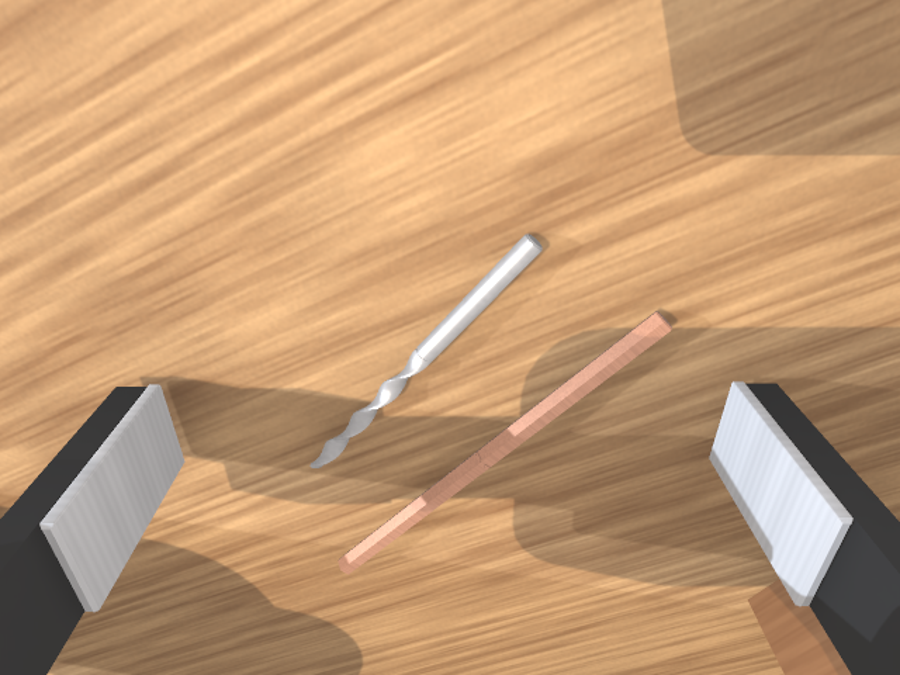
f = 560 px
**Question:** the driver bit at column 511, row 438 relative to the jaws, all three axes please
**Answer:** 10 mm right; 3 mm down; 1 mm back

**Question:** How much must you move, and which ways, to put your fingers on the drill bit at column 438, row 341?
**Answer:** 1 mm left; 15 mm up; 1 mm back

